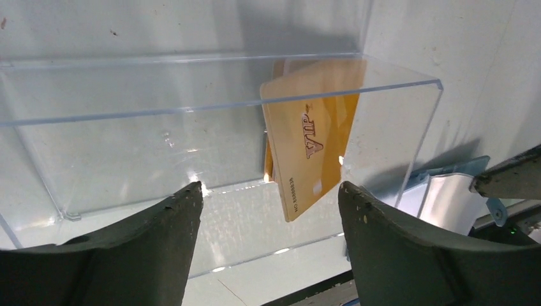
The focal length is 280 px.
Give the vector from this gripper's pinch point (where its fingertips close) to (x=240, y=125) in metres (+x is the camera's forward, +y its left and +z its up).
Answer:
(0.023, 0.019, 0.037)

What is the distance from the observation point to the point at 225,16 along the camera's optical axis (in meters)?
0.138

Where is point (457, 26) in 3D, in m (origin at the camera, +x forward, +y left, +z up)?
(0.196, -0.133, 0.091)

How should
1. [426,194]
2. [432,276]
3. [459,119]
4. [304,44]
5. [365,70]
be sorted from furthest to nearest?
[426,194]
[459,119]
[365,70]
[304,44]
[432,276]

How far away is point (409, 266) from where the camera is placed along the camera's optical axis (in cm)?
7.3

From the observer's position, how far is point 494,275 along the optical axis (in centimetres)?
4.8

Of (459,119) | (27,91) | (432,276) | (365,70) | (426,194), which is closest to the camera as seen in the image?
(432,276)

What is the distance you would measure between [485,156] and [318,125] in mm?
231

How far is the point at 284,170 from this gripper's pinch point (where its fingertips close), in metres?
0.015

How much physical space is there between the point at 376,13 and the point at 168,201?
15.9cm

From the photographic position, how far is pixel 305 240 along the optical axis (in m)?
0.265

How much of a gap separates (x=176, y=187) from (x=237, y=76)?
0.082 metres

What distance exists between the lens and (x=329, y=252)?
0.293 metres

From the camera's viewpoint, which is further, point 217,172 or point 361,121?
point 361,121

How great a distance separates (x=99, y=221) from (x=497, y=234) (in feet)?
1.743

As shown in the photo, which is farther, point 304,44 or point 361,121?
point 361,121

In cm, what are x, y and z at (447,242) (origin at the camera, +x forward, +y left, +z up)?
(6.8, -4.4, -2.2)

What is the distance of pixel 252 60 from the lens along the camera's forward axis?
155 millimetres

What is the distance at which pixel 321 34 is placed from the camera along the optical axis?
16.1cm

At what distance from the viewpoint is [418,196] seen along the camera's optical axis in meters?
0.290

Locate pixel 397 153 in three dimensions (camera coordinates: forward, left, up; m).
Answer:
(0.246, -0.112, 0.000)

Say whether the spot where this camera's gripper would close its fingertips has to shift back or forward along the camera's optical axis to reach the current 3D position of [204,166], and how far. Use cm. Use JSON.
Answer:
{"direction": "forward", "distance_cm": 2.9}

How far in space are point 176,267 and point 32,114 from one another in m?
0.101

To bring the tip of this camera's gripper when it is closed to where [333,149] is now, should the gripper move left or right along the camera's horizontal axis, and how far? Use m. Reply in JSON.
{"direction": "right", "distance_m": 0.041}

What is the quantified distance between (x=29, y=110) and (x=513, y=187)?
9.67 inches

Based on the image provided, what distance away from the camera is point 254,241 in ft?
0.782

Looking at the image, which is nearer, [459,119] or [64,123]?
[64,123]
